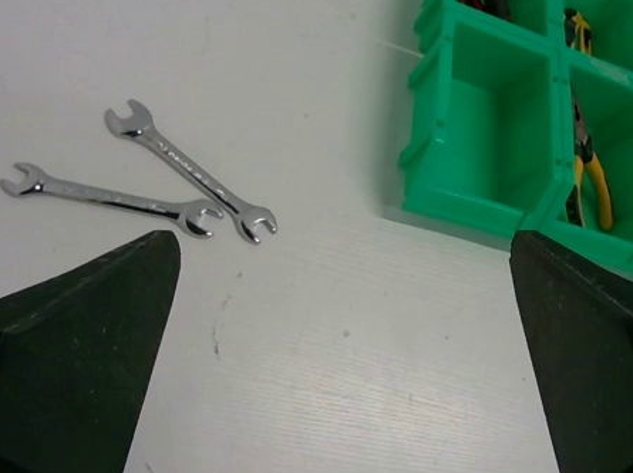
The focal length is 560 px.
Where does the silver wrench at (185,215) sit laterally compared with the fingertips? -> left 12.6 cm
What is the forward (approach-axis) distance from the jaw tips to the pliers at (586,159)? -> approx. 26.7 cm
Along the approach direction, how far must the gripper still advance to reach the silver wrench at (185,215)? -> approx. 15.7 cm
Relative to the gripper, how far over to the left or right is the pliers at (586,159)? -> right 21.7 cm
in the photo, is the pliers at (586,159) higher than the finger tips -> yes
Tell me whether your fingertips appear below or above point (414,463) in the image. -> above
